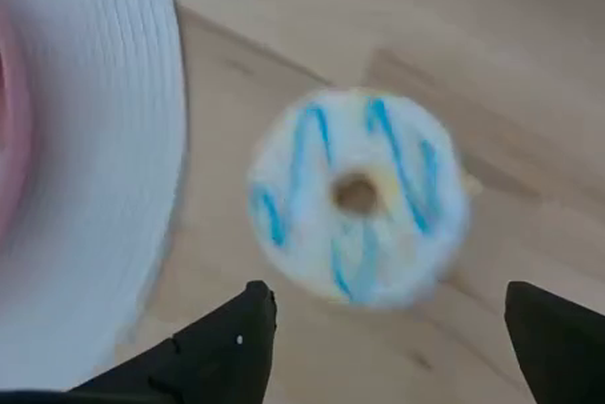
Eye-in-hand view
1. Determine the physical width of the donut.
Roughly 3.2 inches.
